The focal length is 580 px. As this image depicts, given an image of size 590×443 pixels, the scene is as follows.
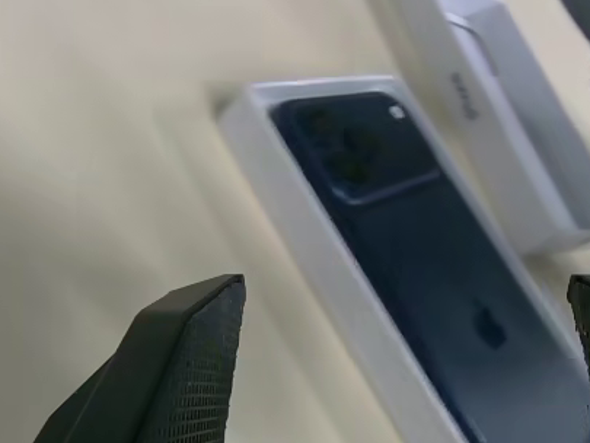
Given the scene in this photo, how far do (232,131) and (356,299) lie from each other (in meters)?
0.070

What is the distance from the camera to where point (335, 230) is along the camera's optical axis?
18.0 centimetres

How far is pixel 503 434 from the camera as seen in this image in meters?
0.175

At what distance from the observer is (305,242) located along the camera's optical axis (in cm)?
18.7

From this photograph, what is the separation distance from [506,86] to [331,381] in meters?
0.259

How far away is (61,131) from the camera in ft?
0.541

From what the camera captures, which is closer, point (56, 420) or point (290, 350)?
point (56, 420)

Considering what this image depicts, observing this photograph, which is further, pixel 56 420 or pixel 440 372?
pixel 440 372

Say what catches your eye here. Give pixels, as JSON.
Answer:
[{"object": "lid", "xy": [509, 112]}]

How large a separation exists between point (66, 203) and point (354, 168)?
9.4cm

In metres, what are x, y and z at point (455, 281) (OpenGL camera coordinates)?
(0.059, -0.022, -0.204)

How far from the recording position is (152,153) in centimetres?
18.0

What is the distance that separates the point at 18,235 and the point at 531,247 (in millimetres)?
237

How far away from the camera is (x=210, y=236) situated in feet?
0.582

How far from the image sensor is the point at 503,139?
28.2 centimetres

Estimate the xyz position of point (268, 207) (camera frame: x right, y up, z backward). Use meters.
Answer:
(-0.008, 0.005, -0.194)

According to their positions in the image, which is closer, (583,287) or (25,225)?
(583,287)

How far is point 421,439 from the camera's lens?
17.2 cm
